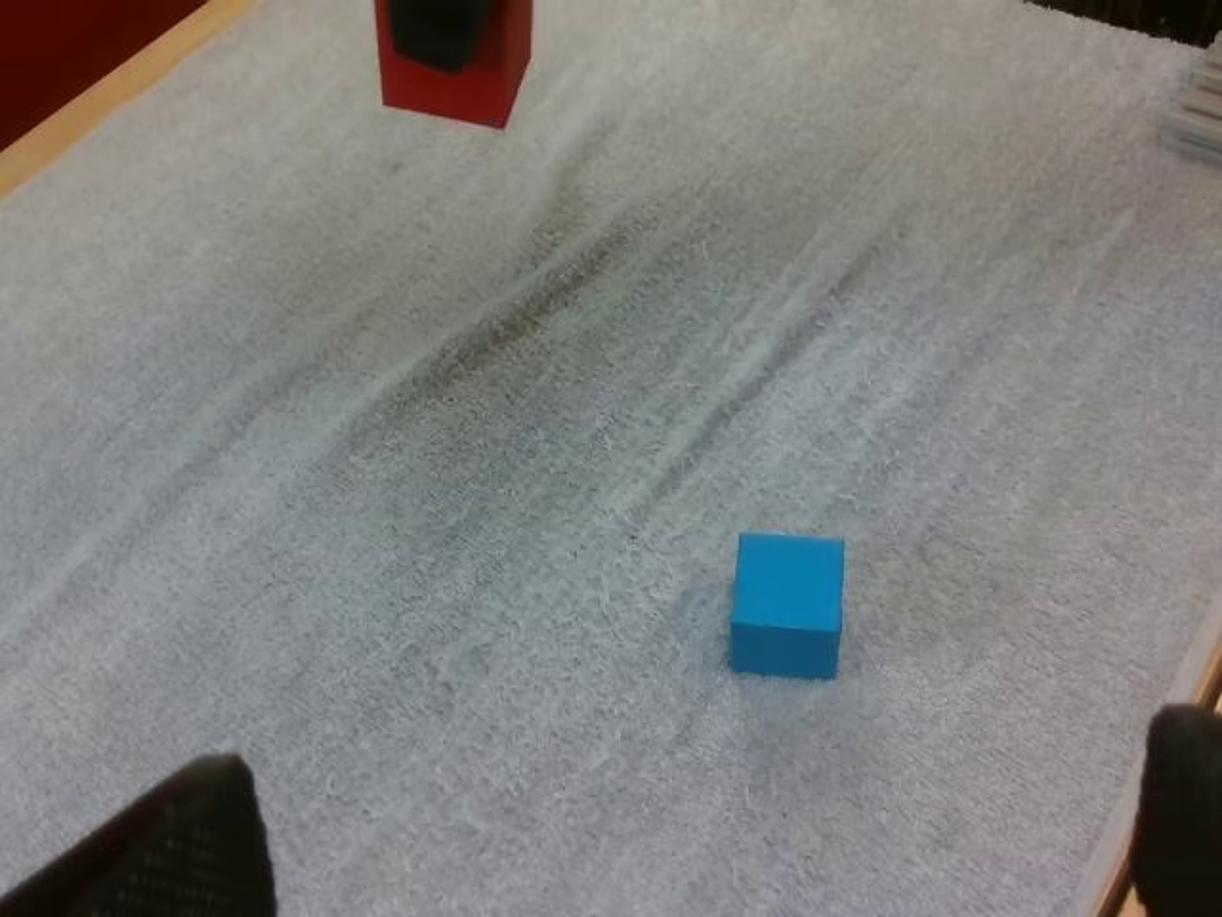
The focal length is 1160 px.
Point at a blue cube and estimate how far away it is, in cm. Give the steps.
Position in the image: (791, 574)
Opposite edges: (782, 675), (792, 536)
Size in pixels = sqrt((792 - 782)^2 + (675 - 536)^2) = 139 px
Real size ≈ 5.3 cm
Depth = focal length * real size / size in pixels = 1160 * 5.3 / 139 = 44.2 cm
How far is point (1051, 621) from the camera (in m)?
0.45
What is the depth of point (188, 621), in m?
0.50
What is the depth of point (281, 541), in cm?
51.5
